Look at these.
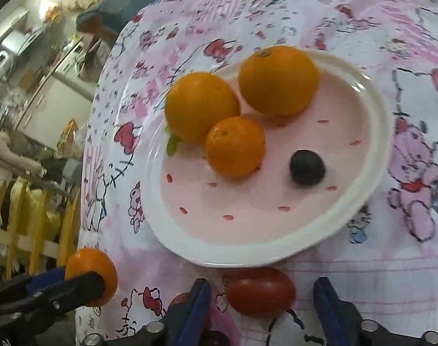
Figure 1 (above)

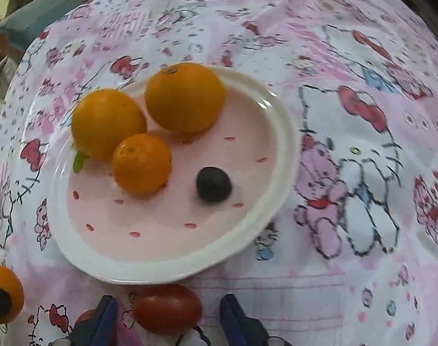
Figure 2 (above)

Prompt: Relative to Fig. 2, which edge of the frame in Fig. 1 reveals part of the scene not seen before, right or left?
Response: Left

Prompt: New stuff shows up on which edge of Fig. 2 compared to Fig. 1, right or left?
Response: Right

